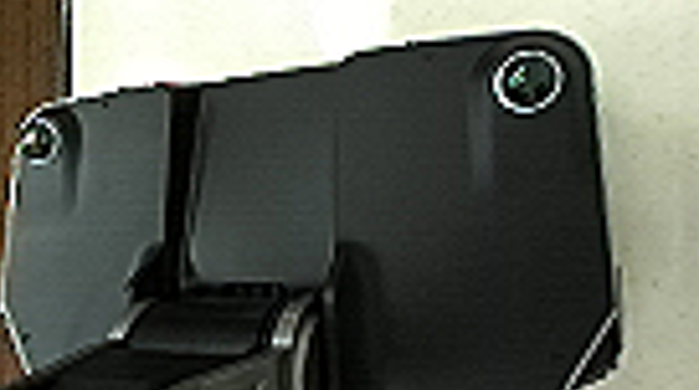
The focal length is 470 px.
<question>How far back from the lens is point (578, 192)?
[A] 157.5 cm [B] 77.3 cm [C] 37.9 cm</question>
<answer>C</answer>
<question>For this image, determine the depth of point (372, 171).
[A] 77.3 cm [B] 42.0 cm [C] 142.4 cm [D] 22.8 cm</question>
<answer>B</answer>
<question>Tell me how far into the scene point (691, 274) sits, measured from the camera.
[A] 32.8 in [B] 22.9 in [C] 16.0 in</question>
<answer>B</answer>
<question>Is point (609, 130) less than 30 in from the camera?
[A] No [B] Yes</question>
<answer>B</answer>
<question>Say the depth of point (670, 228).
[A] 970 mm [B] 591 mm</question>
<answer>B</answer>
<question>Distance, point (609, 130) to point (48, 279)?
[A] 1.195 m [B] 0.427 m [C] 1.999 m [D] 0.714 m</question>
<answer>D</answer>
